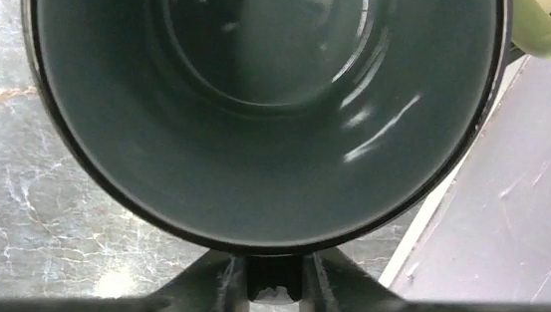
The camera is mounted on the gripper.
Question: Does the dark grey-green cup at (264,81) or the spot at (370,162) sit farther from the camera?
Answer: It's the dark grey-green cup at (264,81).

